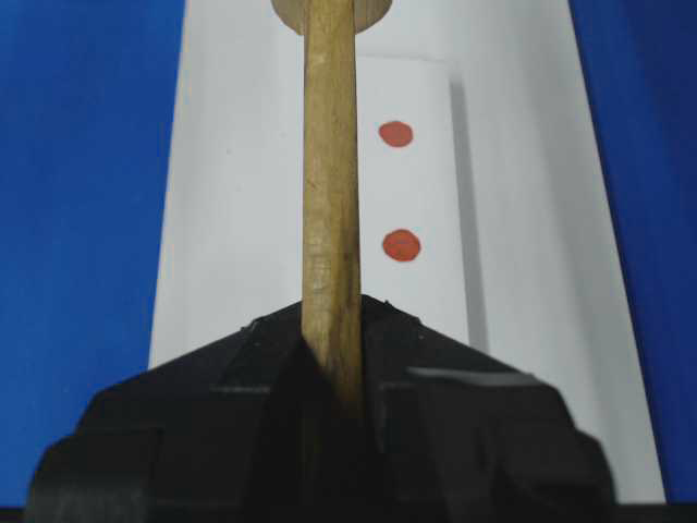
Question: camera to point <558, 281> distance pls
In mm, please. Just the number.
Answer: 362

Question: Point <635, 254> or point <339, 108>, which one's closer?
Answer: point <339, 108>

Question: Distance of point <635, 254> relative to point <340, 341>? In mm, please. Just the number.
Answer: 291

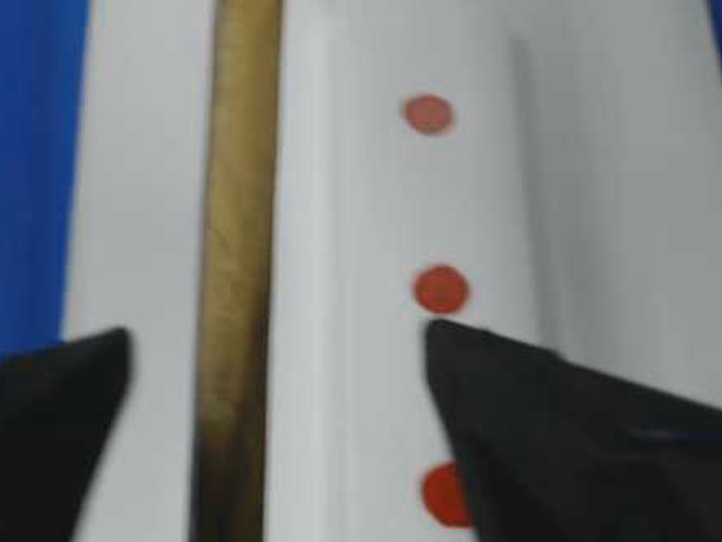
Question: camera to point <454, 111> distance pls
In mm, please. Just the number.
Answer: 377

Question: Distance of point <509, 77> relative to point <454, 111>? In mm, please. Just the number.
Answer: 27

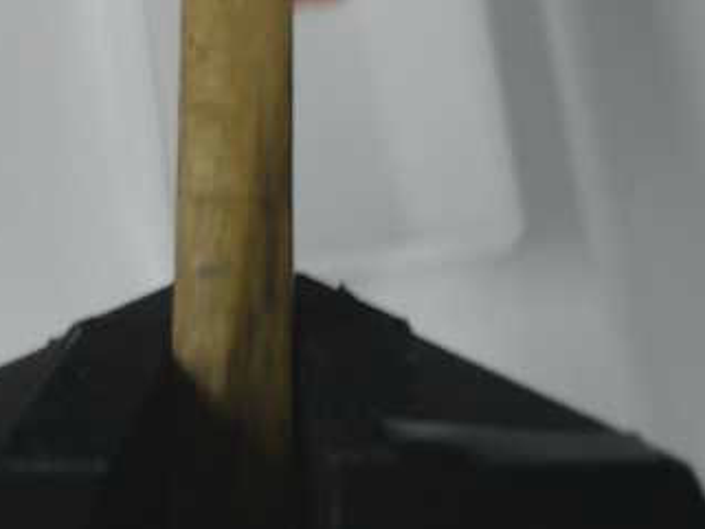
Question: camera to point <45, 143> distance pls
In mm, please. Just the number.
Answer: 263

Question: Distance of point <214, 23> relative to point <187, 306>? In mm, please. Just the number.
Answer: 26

